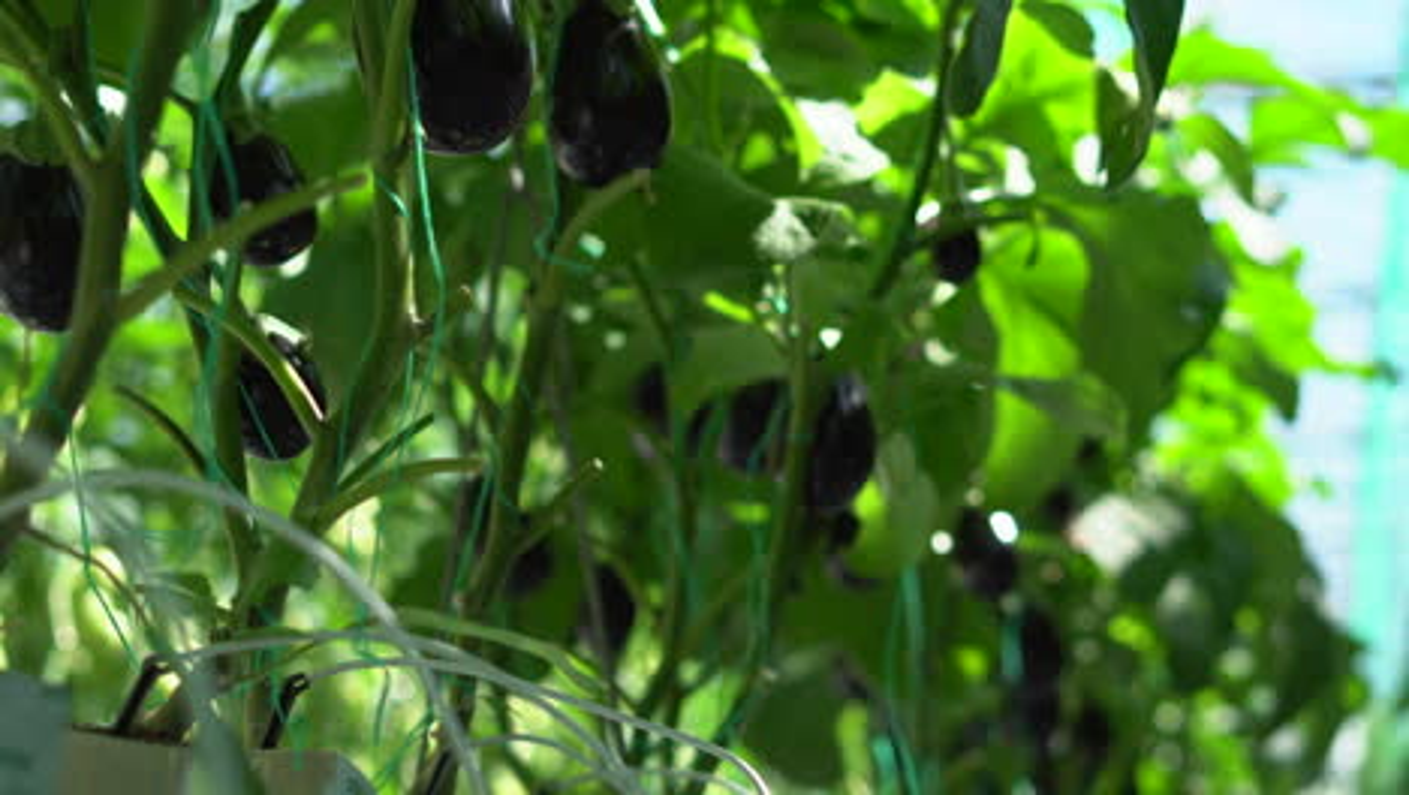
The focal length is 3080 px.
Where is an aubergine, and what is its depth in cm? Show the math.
Position in the image: (263, 185)
Edges: (239, 143), (290, 257)
Size in the image = √((290 − 239)² + (257 − 143)²) = 125 px
True size ≈ 9.0 cm
Distance = focal length × true size / size in the image = 3080 × 9.0 / 125 = 221.8 cm
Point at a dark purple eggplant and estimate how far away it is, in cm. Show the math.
Position in the image: (841, 447)
Edges: (829, 510), (853, 377)
Size in the image = √((853 − 829)² + (510 − 377)²) = 135 px
True size ≈ 11.2 cm
Distance = focal length × true size / size in the image = 3080 × 11.2 / 135 = 255.5 cm
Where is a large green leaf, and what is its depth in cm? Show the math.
Position in the image: (1148, 296)
Edges: (1136, 435), (1151, 197)
Size in the image = √((1151 − 1136)² + (435 − 197)²) = 238 px
True size ≈ 22.8 cm
Distance = focal length × true size / size in the image = 3080 × 22.8 / 238 = 295.1 cm
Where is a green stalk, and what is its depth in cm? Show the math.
Position in the image: (531, 392)
Edges: (471, 612), (603, 188)
Size in the image = √((603 − 471)² + (612 − 188)²) = 444 px
True size ≈ 35.0 cm
Distance = focal length × true size / size in the image = 3080 × 35.0 / 444 = 242.8 cm
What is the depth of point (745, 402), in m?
2.832
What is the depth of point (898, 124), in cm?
284.4
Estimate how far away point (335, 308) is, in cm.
279.6
